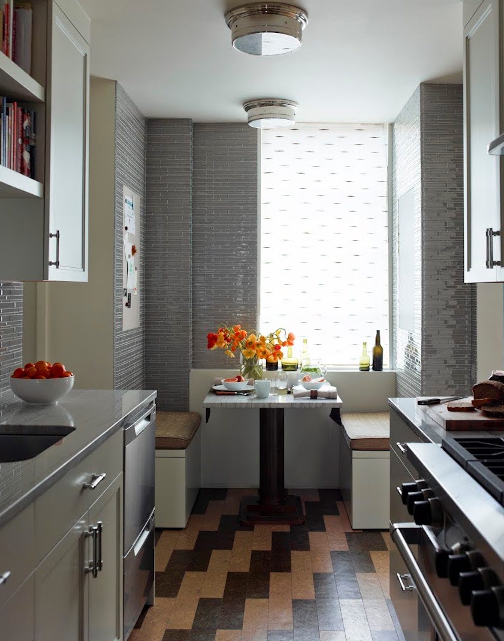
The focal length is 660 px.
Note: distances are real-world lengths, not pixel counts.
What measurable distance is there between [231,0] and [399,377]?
2863 mm

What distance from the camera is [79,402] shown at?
9.07 ft

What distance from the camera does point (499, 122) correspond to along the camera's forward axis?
2.42 meters

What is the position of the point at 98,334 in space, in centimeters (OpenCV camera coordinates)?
(-94, 9, 411)

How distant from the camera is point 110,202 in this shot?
4.11 m

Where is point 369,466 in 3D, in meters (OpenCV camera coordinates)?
(0.72, 0.89, 4.04)

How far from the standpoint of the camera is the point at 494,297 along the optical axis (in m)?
4.12

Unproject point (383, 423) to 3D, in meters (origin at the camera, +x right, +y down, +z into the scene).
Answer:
(0.88, 0.69, 4.43)

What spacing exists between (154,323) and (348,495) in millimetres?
1889

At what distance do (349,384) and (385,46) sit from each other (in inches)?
94.1

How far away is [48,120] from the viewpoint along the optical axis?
8.22 ft

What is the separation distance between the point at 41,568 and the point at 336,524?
282 cm

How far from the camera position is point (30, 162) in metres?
2.49

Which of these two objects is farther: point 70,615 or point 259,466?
point 259,466

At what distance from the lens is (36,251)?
2.51 meters

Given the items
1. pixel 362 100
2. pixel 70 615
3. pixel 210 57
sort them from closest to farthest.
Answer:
pixel 70 615
pixel 210 57
pixel 362 100

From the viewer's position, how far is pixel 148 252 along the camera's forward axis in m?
4.99

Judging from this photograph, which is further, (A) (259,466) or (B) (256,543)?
(A) (259,466)

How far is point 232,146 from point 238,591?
3.26 metres

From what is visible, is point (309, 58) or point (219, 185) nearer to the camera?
point (309, 58)

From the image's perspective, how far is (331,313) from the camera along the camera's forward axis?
5.09 m

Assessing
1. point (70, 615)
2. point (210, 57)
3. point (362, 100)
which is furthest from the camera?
point (362, 100)

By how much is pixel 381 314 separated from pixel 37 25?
10.9 feet
